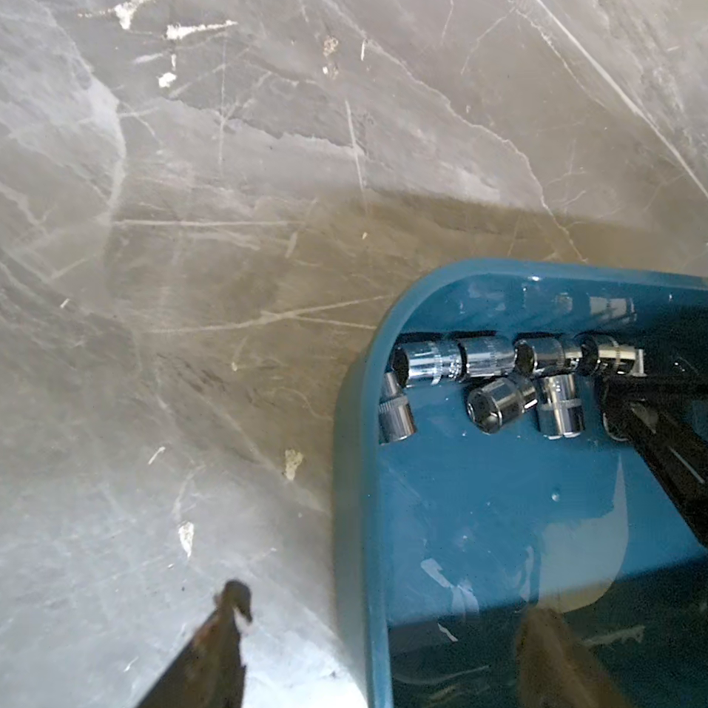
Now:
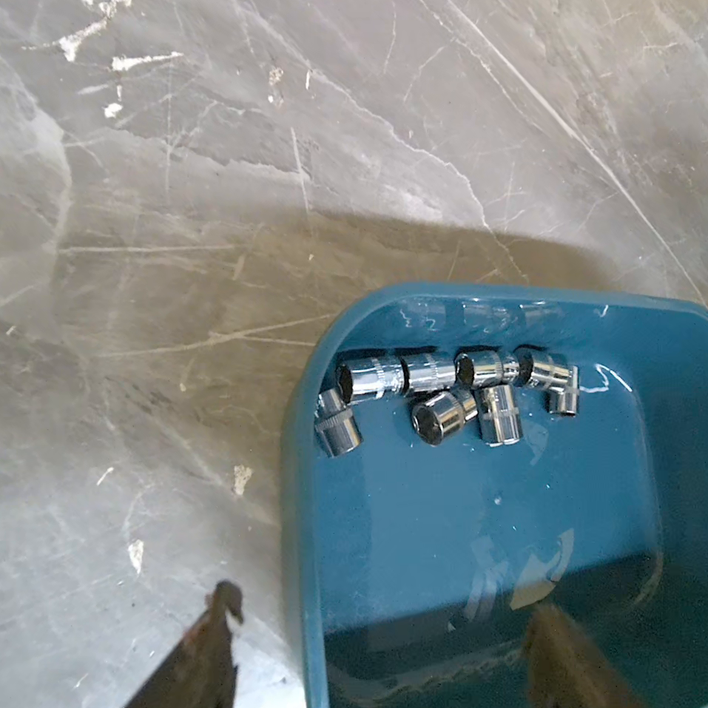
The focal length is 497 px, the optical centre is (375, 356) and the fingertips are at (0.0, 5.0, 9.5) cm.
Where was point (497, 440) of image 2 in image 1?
[556, 432]
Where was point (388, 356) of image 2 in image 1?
[445, 340]
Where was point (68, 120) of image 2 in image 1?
[123, 89]
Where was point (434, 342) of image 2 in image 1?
[493, 327]
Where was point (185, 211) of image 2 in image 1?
[238, 185]
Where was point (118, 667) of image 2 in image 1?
[167, 652]
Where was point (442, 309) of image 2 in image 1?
[502, 292]
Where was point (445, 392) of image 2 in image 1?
[503, 379]
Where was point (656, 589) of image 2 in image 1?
out of view
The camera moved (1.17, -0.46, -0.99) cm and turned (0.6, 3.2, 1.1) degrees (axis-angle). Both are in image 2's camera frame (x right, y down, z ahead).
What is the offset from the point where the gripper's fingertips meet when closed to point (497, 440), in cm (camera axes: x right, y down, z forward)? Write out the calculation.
Same point in image 1: (556, 432)
Lens distortion: small
Corrected for the turn = (556, 432) rotated by (-0.6, -3.2, -1.1) degrees = (527, 433)
Disparity in x = 527 - 497 = 30 px
Pixels from centre = 527 - 375 = 152 px
Depth = (focal length * move right - pixels from centre * move ahead) / disparity = (497 * 1.17 - 152 * (-0.99)) / 30 = (581.49 - (-150.48)) / 30 = 731.97 / 30 = 24.4 cm
Right of the camera ~ 6.0 cm
Down from the camera ~ 3.9 cm
Offset = (right, down, depth) - fingertips = (6.0, 3.9, 24.4) - (0.0, 5.0, 9.5) = (6.0, -1.1, 14.9) cm
Between the fingers? no
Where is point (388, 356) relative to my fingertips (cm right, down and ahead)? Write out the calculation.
Same point in image 1: (445, 340)
Lens distortion: small
Corrected for the turn = (445, 340) rotated by (-0.6, -3.2, -1.1) degrees = (417, 344)
Disparity in x = 417 - 388 = 29 px
Pixels from centre = 417 - 375 = 42 px
Depth = (focal length * move right - pixels from centre * move ahead) / disparity = (497 * 1.17 - 42 * (-0.99)) / 29 = (581.49 - (-41.58)) / 29 = 623.07 / 29 = 21.5 cm
Right of the camera = (x - centre x) * depth / focal length = (388 - 375) * 21.5 / 497 = 0.6 cm
Down from the camera = (y - centre y) * depth / focal length = (356 - 356) * 21.5 / 497 = 0.0 cm
Offset = (right, down, depth) - fingertips = (0.6, 0.0, 21.5) - (0.0, 5.0, 9.5) = (0.6, -5.0, 12.0) cm
Between the fingers? no
